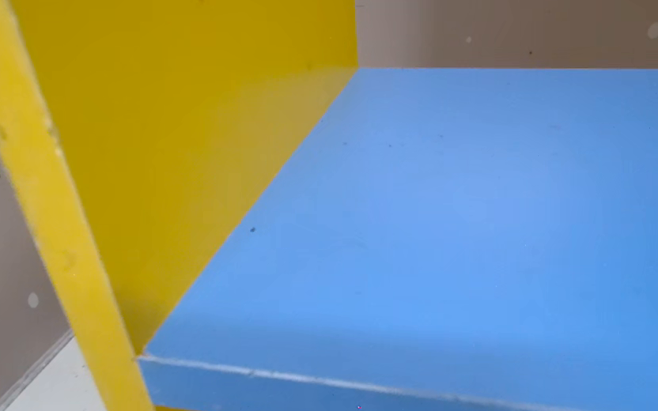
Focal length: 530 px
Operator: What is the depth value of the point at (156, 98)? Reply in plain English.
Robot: I'd say 4.3 in.
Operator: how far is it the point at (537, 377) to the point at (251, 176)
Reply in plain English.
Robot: About 3.6 in.
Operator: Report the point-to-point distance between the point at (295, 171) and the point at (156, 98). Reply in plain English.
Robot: My estimate is 2.6 in.
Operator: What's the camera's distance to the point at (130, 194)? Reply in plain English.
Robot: It's roughly 4.0 in from the lens.
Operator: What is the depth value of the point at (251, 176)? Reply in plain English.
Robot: The depth is 5.9 in.
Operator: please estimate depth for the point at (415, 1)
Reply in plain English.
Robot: About 18.0 in from the camera.
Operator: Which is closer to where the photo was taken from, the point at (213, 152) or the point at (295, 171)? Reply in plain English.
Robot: The point at (213, 152).
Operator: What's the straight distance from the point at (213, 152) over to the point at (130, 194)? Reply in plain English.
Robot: Approximately 1.3 in.
